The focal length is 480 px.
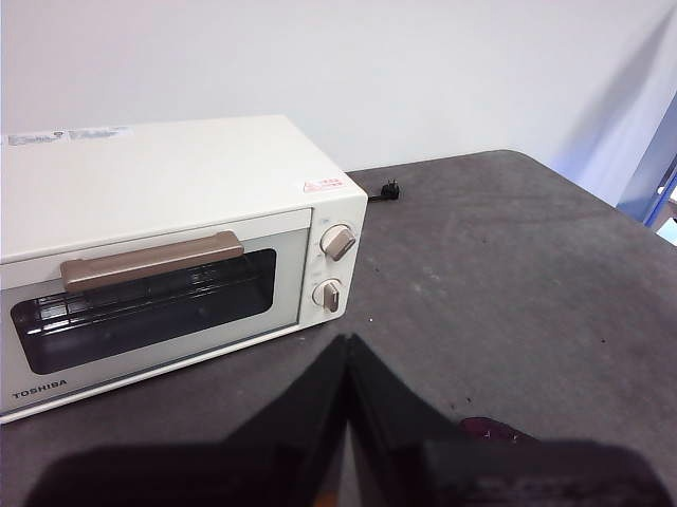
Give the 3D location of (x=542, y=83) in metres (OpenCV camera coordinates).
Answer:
(0.441, -0.385, 1.089)

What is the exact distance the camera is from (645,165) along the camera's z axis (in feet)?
5.200

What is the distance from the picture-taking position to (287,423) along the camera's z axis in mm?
84

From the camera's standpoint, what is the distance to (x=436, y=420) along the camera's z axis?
0.278 ft

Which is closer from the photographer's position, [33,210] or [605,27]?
[33,210]

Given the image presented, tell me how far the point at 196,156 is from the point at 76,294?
0.582 ft

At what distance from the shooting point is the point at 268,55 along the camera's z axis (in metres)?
0.740

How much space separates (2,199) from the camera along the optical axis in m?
0.386

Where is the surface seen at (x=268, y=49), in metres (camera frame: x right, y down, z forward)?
(-0.120, -0.314, 0.735)

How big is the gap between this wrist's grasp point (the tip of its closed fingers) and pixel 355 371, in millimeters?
17

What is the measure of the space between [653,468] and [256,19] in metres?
0.758

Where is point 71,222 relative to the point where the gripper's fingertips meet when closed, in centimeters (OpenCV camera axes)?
(-21.5, -5.5, 25.2)

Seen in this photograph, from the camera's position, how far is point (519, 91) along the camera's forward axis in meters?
1.068

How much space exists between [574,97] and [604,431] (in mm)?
905

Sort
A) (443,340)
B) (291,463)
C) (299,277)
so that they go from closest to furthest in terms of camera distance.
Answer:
(291,463) < (299,277) < (443,340)

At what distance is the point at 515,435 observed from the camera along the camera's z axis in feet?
1.634

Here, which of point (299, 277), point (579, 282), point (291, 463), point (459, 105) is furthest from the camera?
point (459, 105)

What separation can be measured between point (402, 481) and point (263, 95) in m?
0.781

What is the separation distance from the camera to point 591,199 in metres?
1.011

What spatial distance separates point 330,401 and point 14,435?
0.486 m

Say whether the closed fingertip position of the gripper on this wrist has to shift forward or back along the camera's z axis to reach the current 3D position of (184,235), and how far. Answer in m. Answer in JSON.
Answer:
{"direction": "forward", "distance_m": 0.274}

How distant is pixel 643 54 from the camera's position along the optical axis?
121.4 cm

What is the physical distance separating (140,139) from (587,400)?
23.13 inches

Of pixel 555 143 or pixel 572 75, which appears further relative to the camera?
pixel 555 143

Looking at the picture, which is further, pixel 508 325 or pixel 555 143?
pixel 555 143

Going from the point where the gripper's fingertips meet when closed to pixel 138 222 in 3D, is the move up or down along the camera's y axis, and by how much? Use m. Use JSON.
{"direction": "up", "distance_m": 0.056}

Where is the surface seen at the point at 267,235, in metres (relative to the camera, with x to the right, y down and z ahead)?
(-0.075, -0.018, 0.449)
